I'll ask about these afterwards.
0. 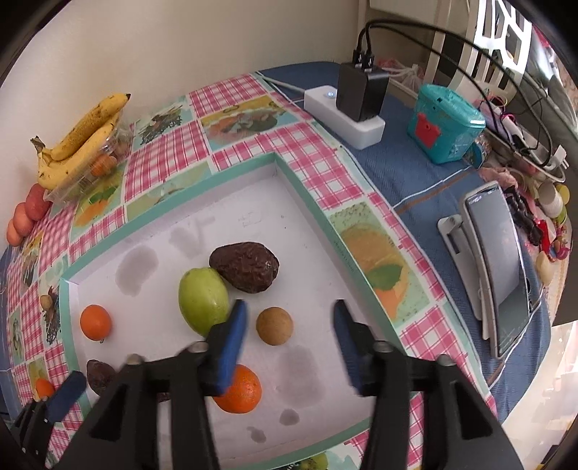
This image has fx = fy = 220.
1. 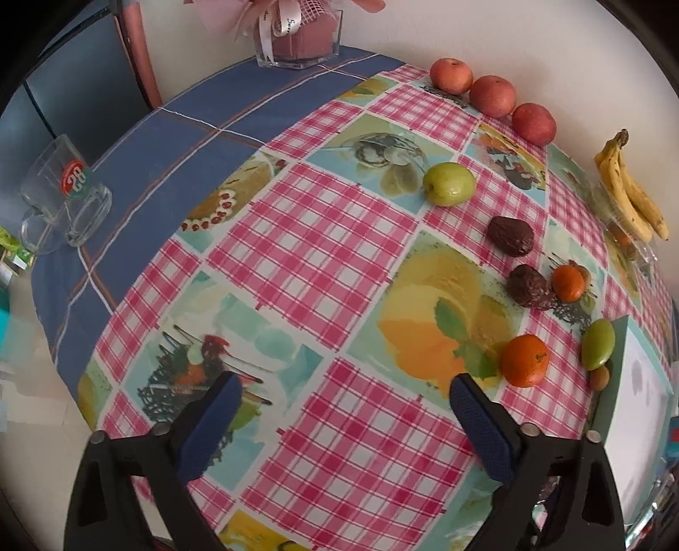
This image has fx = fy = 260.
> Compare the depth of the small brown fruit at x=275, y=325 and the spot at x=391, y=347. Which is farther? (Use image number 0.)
the small brown fruit at x=275, y=325
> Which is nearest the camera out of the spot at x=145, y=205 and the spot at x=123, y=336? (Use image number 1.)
the spot at x=123, y=336
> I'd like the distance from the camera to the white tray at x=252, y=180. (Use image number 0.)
20.5 cm
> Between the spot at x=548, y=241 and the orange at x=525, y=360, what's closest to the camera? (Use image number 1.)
the orange at x=525, y=360
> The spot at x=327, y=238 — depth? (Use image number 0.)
16.8 cm
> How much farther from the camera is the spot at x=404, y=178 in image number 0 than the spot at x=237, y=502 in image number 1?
8.7 cm
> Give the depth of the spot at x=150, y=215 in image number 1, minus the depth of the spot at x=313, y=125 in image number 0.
-4.8 cm
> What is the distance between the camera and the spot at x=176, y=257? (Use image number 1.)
17.6 cm
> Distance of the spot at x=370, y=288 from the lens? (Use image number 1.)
17.8 cm
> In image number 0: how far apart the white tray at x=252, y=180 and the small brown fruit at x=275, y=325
13.6 cm
